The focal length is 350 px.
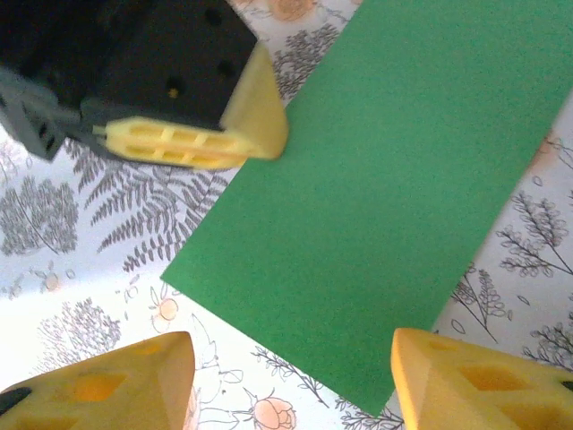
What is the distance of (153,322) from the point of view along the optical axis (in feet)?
0.583

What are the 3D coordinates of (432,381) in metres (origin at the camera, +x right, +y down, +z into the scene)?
(0.029, 0.033, 0.069)

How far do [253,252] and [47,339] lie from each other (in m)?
0.139

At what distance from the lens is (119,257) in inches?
7.63

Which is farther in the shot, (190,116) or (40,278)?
(40,278)

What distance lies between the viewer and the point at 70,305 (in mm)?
194

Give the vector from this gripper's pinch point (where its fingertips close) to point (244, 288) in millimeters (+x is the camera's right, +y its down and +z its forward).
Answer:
(-19, -5, 51)

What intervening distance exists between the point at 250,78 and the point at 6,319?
0.681 feet

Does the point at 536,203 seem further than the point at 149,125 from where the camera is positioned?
Yes

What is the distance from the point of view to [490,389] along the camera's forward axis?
0.072 metres

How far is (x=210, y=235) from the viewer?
0.498 ft

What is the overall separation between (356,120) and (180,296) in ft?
0.403

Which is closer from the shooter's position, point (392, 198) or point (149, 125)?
point (149, 125)

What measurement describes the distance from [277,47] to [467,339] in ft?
0.587

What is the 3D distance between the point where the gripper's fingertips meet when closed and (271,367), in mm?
72

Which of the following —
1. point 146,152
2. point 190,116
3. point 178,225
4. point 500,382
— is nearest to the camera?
point 500,382

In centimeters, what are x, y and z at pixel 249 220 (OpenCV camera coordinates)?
(-1.7, 0.3, 15.1)

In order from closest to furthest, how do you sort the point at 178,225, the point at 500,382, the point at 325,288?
the point at 500,382, the point at 325,288, the point at 178,225

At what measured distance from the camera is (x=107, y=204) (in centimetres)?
20.6

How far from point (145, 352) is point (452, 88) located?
16.4 cm

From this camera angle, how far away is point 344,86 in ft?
0.545

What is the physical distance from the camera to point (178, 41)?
0.102 meters

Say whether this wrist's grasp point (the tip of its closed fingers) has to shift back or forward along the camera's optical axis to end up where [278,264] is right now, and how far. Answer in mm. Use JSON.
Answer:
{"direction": "forward", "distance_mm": 54}

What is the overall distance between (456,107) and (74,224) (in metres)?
0.219

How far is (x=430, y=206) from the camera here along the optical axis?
0.151 meters

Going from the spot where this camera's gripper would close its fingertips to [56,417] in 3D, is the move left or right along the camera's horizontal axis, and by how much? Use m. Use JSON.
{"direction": "left", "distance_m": 0.039}

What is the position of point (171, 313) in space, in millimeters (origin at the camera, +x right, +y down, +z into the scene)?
(-60, 50, 177)
